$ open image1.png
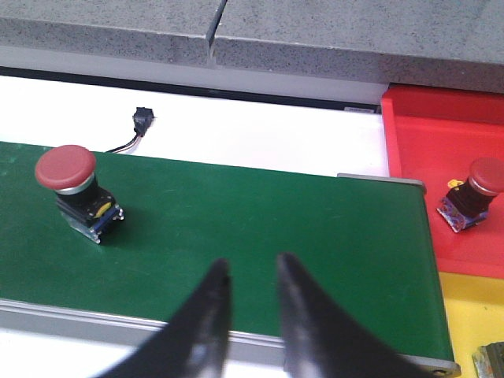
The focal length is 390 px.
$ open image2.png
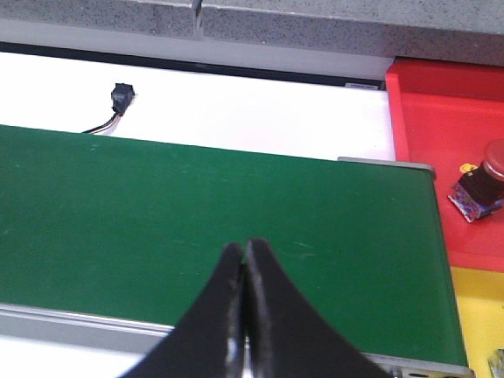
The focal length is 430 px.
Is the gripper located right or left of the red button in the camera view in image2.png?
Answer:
left
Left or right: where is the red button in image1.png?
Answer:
left
